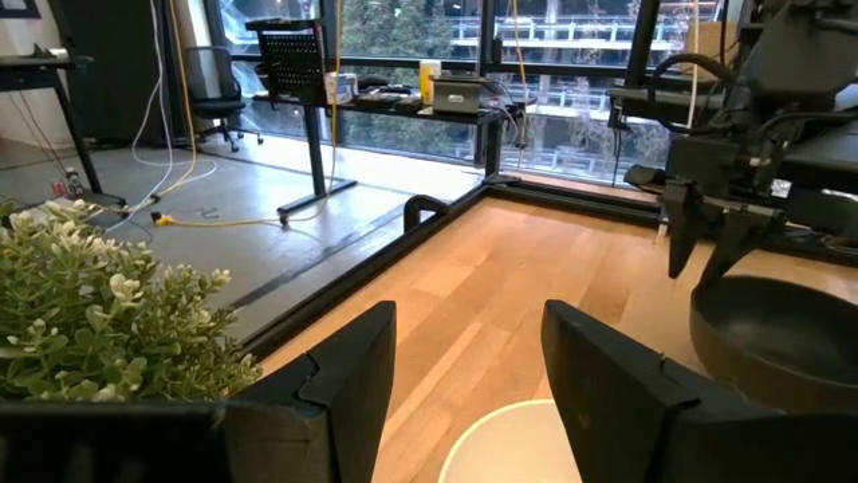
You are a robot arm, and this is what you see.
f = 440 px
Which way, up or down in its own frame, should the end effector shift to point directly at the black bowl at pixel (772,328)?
down

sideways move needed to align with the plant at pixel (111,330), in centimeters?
left by 14.3

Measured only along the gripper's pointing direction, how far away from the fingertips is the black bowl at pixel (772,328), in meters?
0.252

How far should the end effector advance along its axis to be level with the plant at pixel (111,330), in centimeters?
5.8

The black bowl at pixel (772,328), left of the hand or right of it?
right

